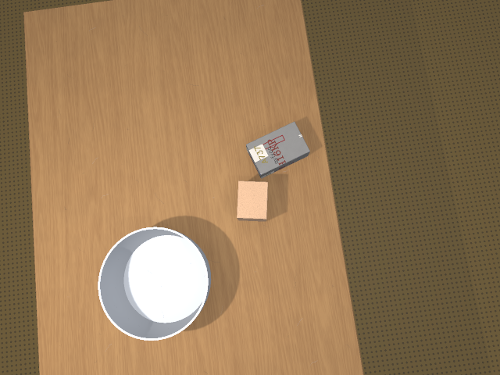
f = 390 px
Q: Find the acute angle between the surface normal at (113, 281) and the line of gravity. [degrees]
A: about 85 deg
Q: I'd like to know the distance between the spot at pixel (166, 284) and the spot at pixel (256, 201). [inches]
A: about 8.9 in
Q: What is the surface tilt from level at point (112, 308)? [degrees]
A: about 88 deg
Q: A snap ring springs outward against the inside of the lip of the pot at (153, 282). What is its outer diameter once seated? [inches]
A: about 6.7 in
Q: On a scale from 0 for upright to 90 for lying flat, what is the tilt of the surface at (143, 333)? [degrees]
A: about 2 deg
